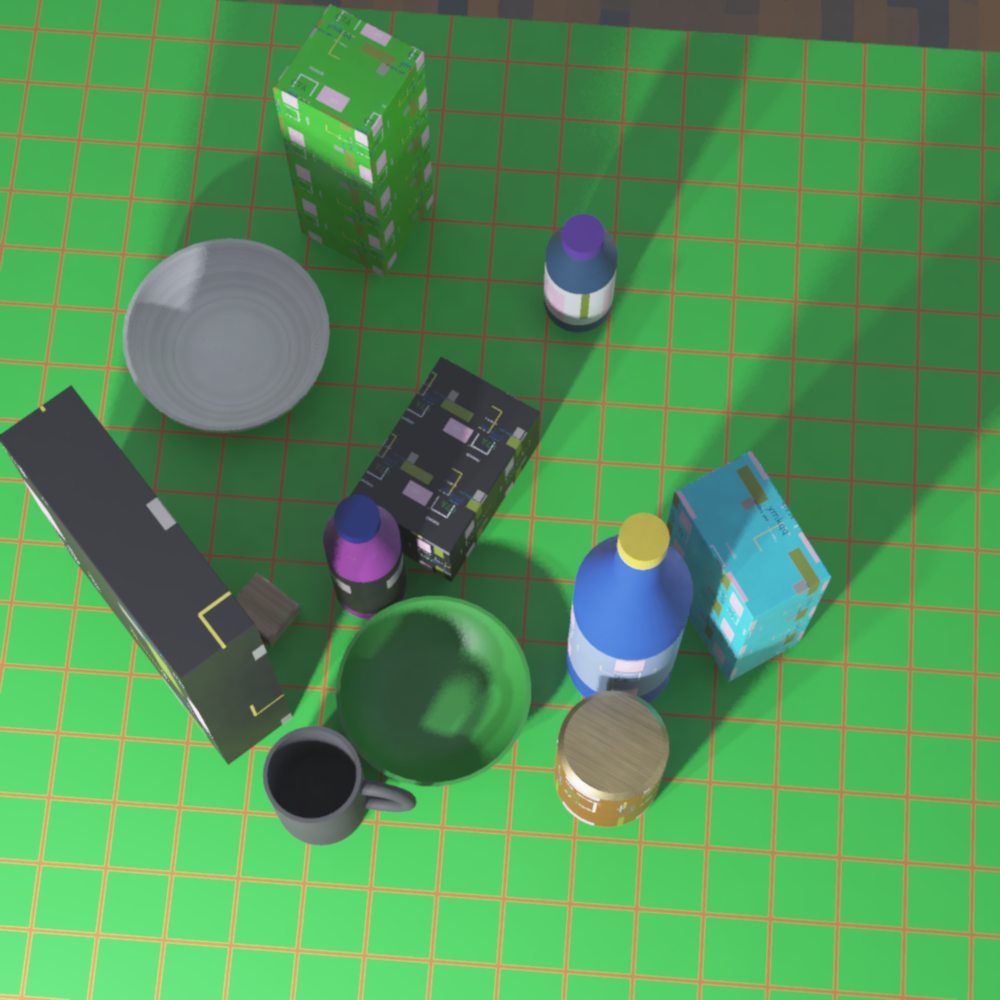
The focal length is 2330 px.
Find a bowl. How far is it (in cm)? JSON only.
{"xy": [433, 691], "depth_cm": 165.8}
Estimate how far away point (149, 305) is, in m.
1.73
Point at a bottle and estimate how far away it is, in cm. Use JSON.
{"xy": [364, 557], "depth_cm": 155.5}
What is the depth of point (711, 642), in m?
1.65
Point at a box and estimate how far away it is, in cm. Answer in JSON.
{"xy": [745, 565], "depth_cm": 150.9}
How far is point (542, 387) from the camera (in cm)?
173.3
